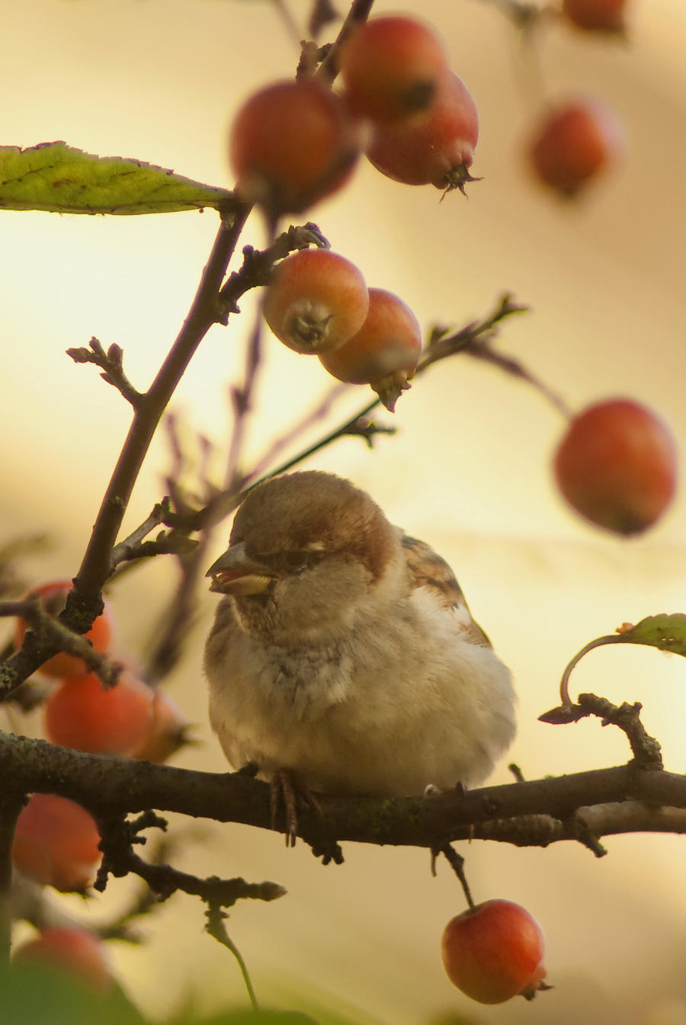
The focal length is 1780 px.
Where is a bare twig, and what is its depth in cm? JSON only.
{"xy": [165, 873], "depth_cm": 38.7}
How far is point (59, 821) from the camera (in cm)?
38.7
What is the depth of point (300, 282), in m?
0.30
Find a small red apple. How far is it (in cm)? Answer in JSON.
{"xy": [617, 466], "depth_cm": 33.0}
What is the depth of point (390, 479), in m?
0.54
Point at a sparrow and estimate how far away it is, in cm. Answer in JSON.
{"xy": [349, 650], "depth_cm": 48.3}
